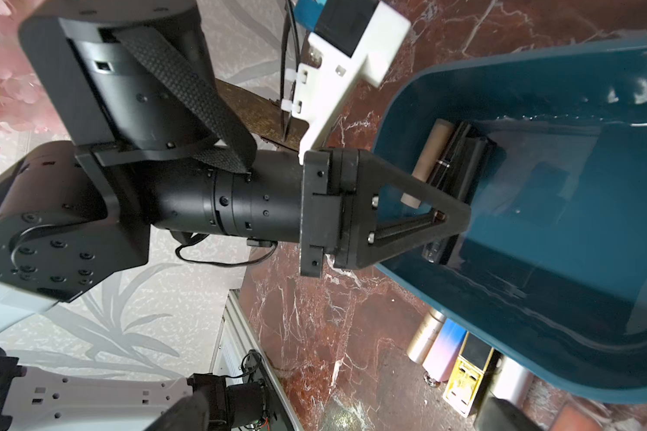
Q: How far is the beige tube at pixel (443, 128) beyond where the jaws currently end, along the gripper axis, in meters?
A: 0.235
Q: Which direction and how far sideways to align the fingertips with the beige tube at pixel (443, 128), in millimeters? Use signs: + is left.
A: -97
